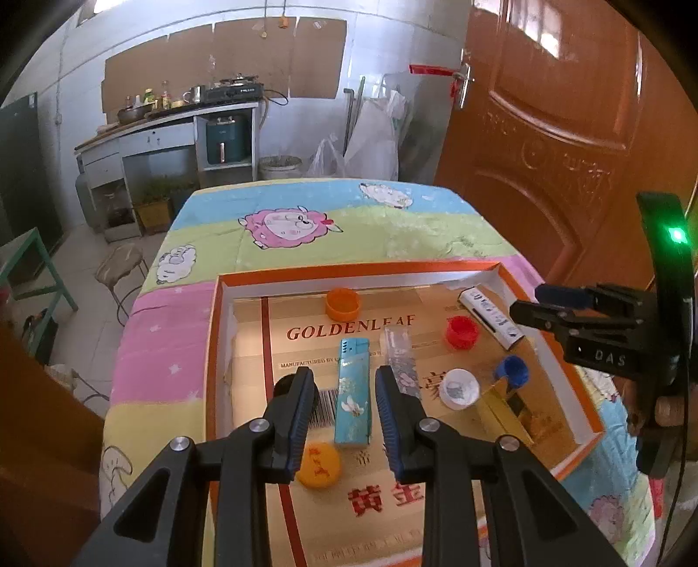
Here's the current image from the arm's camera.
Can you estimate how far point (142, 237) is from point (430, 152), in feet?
approx. 6.1 ft
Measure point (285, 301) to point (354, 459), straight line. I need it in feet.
approx. 0.5 ft
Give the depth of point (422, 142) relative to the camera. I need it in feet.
approx. 4.2 ft
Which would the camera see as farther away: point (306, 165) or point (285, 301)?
point (306, 165)
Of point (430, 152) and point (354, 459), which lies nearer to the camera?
point (354, 459)
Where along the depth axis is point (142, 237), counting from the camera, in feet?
approx. 4.4 ft
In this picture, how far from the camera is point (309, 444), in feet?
approx. 0.5 ft
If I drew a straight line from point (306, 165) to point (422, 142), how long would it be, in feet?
approx. 2.4 ft
